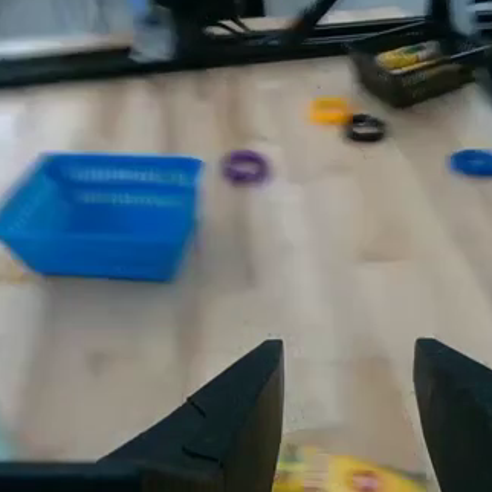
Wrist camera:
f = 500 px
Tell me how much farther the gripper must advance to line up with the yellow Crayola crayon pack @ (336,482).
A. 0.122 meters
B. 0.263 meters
A.
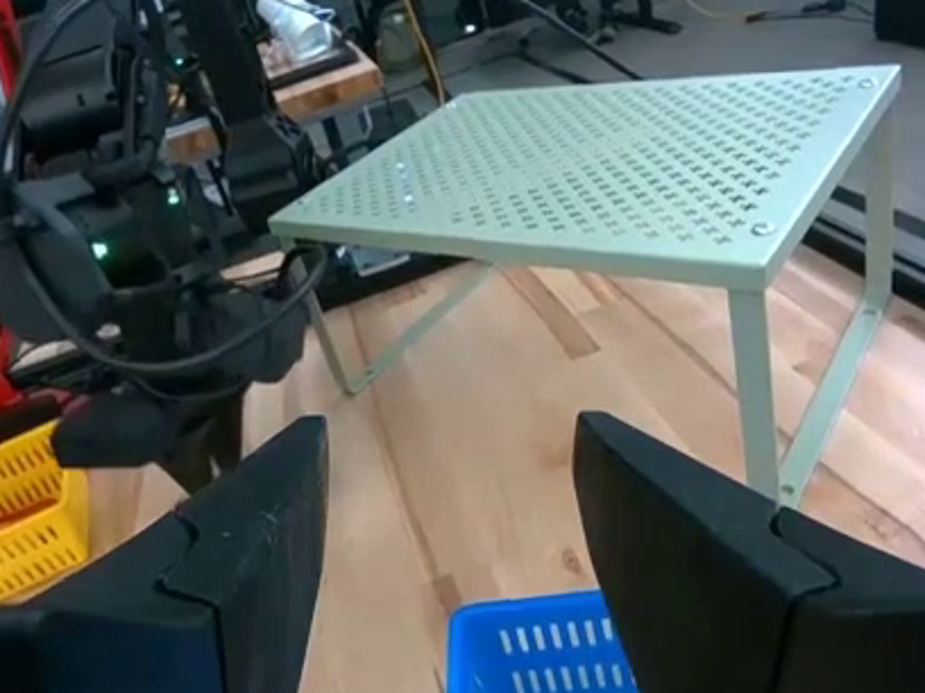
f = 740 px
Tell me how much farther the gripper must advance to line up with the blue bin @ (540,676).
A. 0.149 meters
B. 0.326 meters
A.
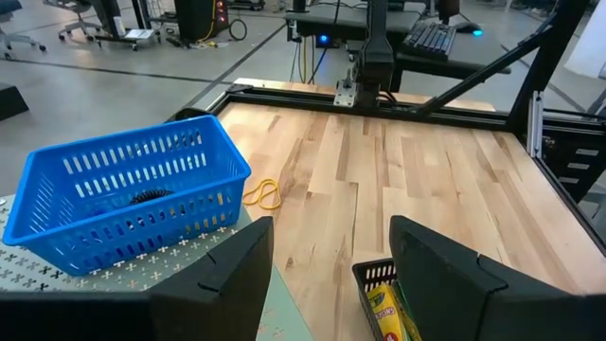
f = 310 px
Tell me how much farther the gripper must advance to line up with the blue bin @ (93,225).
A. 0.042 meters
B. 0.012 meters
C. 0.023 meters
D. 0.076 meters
D.
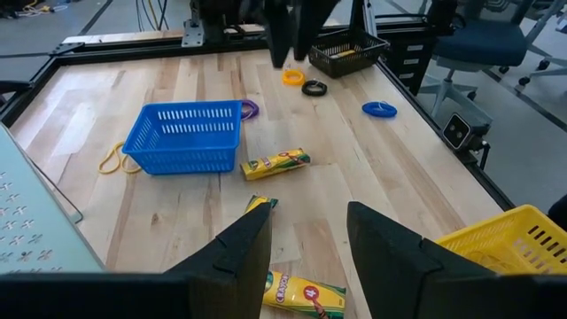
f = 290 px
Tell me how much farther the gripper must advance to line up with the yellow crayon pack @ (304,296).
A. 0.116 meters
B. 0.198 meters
A.
